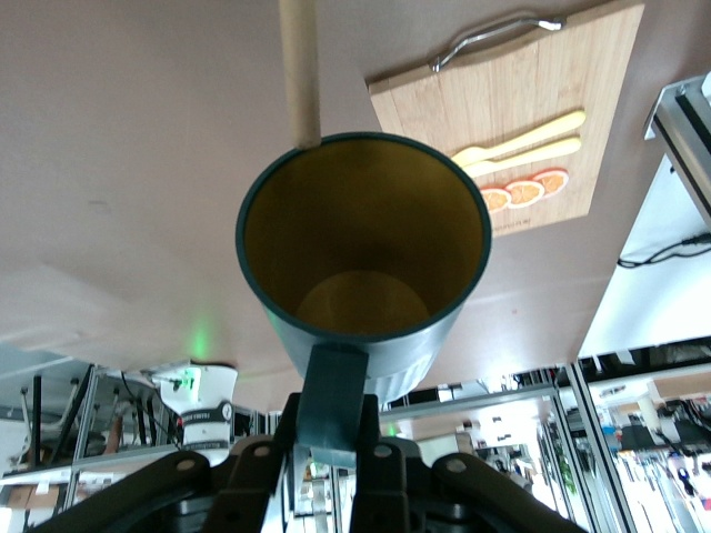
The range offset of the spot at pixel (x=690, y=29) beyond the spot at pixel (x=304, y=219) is 21.5 centimeters.
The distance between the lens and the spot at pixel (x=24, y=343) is 87.2 centimeters.
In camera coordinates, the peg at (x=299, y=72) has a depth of 12.1 centimeters.
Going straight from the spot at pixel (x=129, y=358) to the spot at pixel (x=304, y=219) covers 100.3 centimeters.
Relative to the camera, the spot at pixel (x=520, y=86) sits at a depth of 41.3 centimeters.
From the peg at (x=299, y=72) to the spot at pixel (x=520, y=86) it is 36.0 centimeters.
